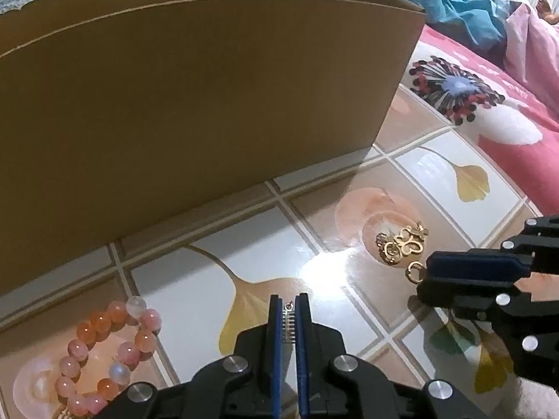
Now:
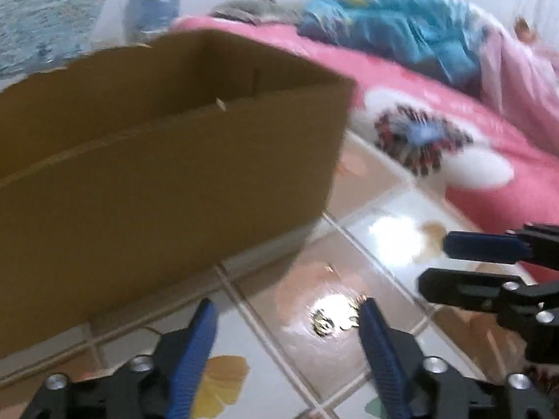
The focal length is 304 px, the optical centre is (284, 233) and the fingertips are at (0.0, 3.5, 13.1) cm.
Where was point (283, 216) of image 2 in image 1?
[340, 135]
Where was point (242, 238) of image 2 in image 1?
[299, 153]
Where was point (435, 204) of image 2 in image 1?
[474, 151]
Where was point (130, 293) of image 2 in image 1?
[171, 206]
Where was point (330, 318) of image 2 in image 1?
[391, 242]
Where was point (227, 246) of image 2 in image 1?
[280, 163]
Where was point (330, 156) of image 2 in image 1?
[393, 75]
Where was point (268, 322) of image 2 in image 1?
[329, 243]
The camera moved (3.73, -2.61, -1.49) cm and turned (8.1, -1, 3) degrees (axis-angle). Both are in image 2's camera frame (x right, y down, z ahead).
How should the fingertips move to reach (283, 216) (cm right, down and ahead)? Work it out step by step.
In image 1: (340, 135)
Lens distortion: small
Without the rotation = (340, 135) rotated by (-8.1, 1, -3) degrees = (340, 178)
Shift in x = 340 − 283 = 57 px
Pixels from centre = 340 − 284 = 56 px
Depth = (focal length × move right − pixels from centre × move ahead) / shift = (304 × 3.73 − 56 × (-1.49)) / 57 = (1133.92 − (-83.44)) / 57 = 1217.36 / 57 = 21.4 cm
Right of the camera = (x − centre x) × depth / focal length = (283 − 284) × 21.4 / 304 = -0.1 cm
Down from the camera = (y − centre y) × depth / focal length = (216 − 233) × 21.4 / 304 = -1.2 cm
Offset = (right, down, depth) − fingertips = (-0.1, -1.2, 21.4) − (0.0, 3.5, 13.1) = (-0.1, -4.7, 8.3) cm
Would the fingertips close on that exact spot? no
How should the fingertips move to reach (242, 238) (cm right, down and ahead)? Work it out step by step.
In image 1: (299, 153)
Lens distortion: small
Without the rotation = (299, 153) rotated by (-8.1, 1, -3) degrees = (301, 197)
Shift in x = 301 − 242 = 59 px
Pixels from centre = 301 − 284 = 17 px
Depth = (focal length × move right − pixels from centre × move ahead) / shift = (304 × 3.73 − 17 × (-1.49)) / 59 = (1133.92 − (-25.33)) / 59 = 1159.25 / 59 = 19.6 cm
Right of the camera = (x − centre x) × depth / focal length = (242 − 284) × 19.6 / 304 = -2.7 cm
Down from the camera = (y − centre y) × depth / focal length = (238 − 233) × 19.6 / 304 = 0.3 cm
Offset = (right, down, depth) − fingertips = (-2.7, 0.3, 19.6) − (0.0, 3.5, 13.1) = (-2.7, -3.2, 6.5) cm
Would the fingertips close on that exact spot? no
